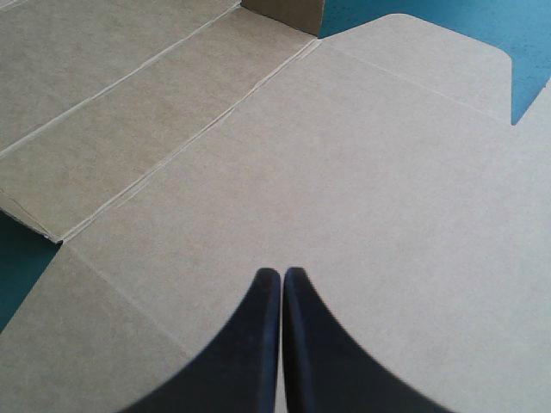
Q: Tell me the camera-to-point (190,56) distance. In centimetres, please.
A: 38.8
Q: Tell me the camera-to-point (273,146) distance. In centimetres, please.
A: 32.1
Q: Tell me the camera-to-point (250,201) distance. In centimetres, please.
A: 29.0
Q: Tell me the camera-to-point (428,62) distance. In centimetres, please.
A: 38.7
